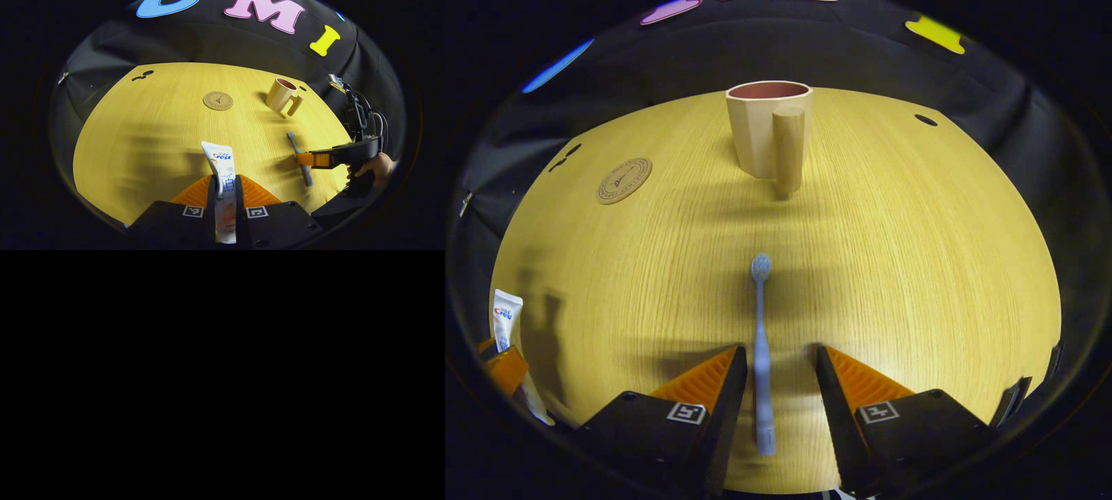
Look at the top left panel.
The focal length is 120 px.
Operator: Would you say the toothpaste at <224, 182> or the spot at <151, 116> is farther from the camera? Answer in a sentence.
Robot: The spot at <151, 116> is further away.
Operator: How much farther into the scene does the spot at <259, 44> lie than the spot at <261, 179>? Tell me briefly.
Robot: Just about 21.9 cm.
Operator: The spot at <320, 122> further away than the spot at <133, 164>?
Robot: yes
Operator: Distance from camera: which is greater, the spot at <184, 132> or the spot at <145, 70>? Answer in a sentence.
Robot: The spot at <145, 70> is more distant.
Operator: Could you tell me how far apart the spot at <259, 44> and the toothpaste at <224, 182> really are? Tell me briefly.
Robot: Roughly 63.6 cm in a straight line.
